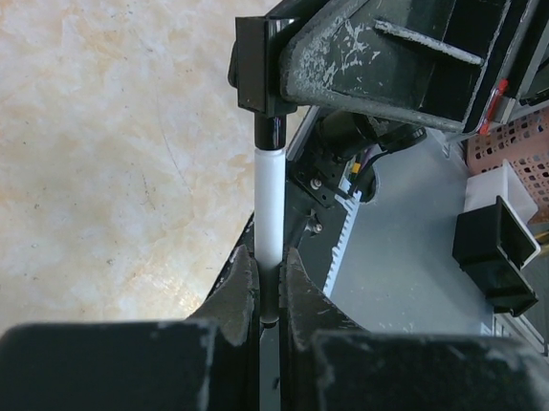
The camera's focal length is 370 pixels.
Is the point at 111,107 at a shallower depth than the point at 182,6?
yes
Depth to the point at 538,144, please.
The point at 538,144 sits about 685 millimeters away.
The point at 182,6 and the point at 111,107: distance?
Around 164 millimeters, point to point.
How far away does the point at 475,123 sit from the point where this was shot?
130 millimeters or so.
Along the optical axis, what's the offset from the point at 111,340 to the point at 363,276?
by 437 millimeters
